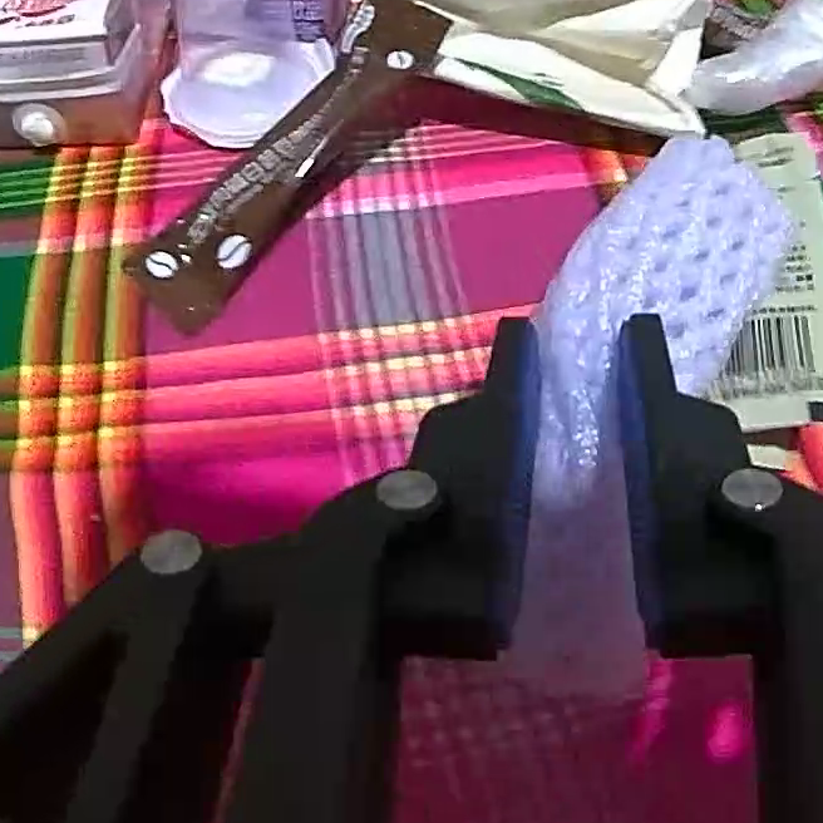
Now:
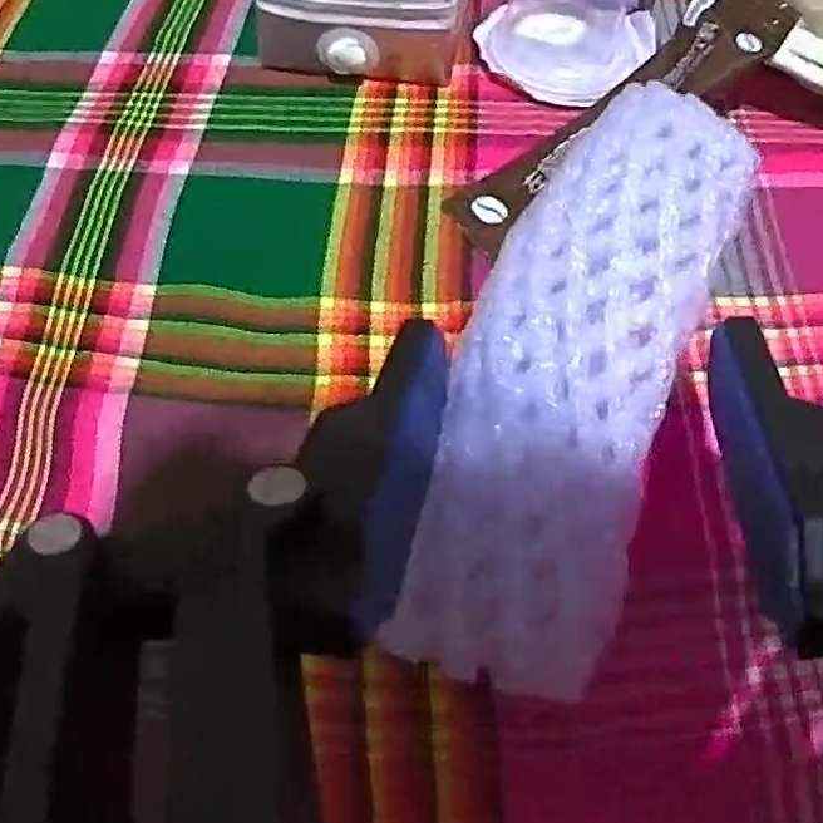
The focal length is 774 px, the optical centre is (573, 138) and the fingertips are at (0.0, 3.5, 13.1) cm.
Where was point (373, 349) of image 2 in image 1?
[62, 410]
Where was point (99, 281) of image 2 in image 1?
out of view
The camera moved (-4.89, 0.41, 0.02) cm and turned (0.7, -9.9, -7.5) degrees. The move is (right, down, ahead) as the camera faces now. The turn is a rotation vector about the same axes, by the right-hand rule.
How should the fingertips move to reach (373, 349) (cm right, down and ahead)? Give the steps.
Same point in image 1: (62, 410)
Lens distortion: too large to triangulate
Depth ≈ 14.0 cm
Right of the camera ≈ -3.8 cm
Down from the camera ≈ 4.0 cm
Offset = (right, down, depth) − fingertips = (-3.8, 4.0, 14.0) − (0.0, 3.5, 13.1) = (-3.8, 0.5, 0.9) cm
Would closing now pinch that exact spot? maybe
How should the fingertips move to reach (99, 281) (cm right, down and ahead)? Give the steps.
Same point in image 1: out of view, so can't triangulate
Depth ≈ 13.9 cm
Right of the camera ≈ -10.0 cm
Down from the camera ≈ 3.0 cm
Offset = (right, down, depth) − fingertips = (-10.0, 3.0, 13.9) − (0.0, 3.5, 13.1) = (-10.0, -0.5, 0.8) cm
Would closing now pinch that exact spot? no
